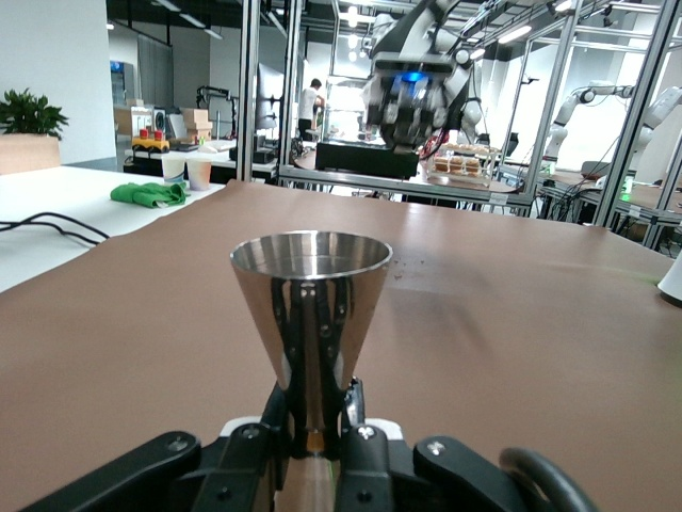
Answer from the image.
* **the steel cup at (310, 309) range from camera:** 3.8 inches
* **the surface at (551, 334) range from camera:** 21.0 inches
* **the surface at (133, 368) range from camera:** 14.4 inches
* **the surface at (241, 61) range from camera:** 47.8 inches
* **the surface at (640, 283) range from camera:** 31.0 inches
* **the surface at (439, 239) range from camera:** 37.0 inches
